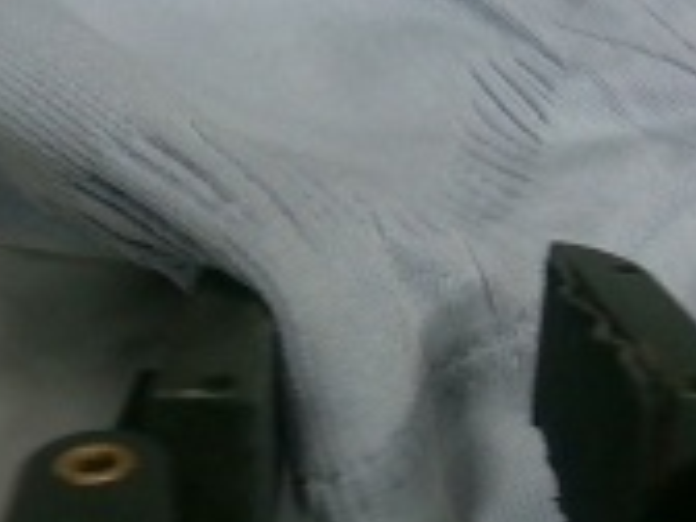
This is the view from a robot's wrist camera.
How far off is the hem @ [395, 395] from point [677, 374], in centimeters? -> 3.6 centimeters
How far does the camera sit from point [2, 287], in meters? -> 0.155 meters
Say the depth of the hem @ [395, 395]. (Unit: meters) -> 0.105 meters
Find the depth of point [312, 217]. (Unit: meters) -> 0.110 meters
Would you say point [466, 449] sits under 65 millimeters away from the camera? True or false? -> false
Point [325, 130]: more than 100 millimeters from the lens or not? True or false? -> true
